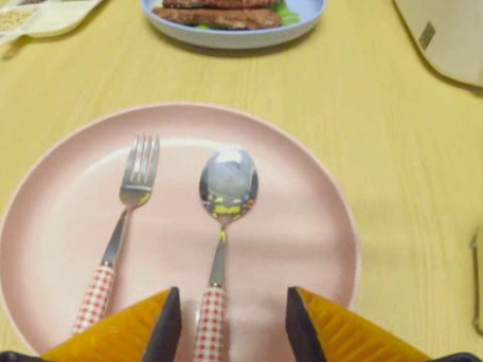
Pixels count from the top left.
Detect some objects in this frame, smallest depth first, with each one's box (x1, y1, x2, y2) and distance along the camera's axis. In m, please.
1. silver fork: [72, 134, 160, 334], 0.204 m
2. grilled sausage: [154, 7, 282, 31], 0.290 m

